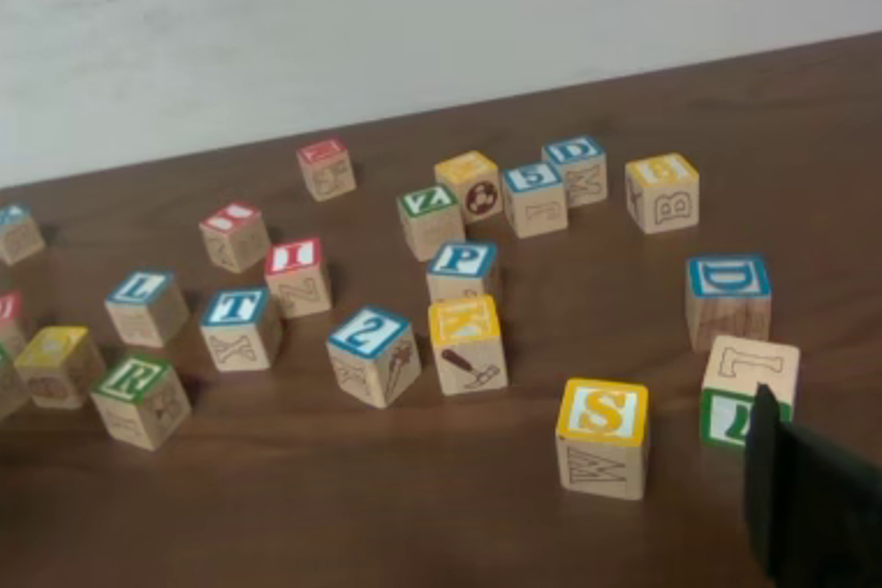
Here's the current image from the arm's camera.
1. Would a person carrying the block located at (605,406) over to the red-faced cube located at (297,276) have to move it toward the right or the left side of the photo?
left
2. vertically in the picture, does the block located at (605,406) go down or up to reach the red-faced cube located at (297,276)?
up
